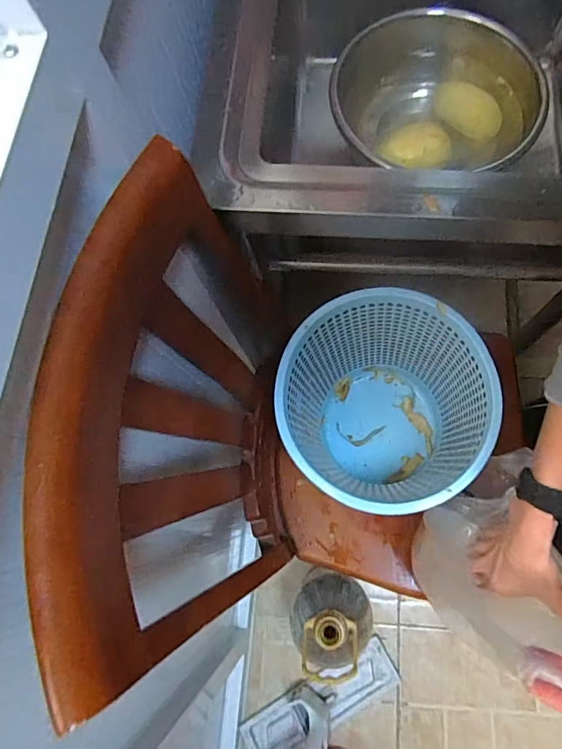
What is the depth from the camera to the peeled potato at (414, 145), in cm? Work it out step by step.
Opposite edges: (378, 147), (451, 146)
Real span across the view ≈ 11.4 cm
Apparent span = sqrt((451 - 378)^2 + (147 - 146)^2) = 73 px
Focal length ≈ 460 px
Depth = focal length * real span / apparent span = 460 * 11.4 / 73 = 71.8 cm
